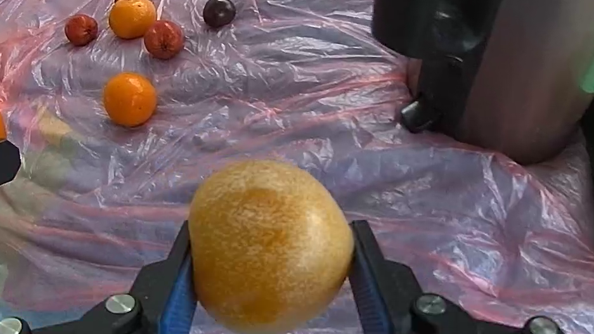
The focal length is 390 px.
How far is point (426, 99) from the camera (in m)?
0.236
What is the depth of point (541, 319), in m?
0.064
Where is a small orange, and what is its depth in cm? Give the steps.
Position in the image: (129, 96)
Edges: (129, 72), (129, 127)
Size in pixels = 127 - 72 = 55 px
Actual size ~ 4.0 cm
Distance from the camera = focal length * actual size / size in pixels = 390 * 4.0 / 55 = 28.4 cm
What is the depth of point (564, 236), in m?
0.173
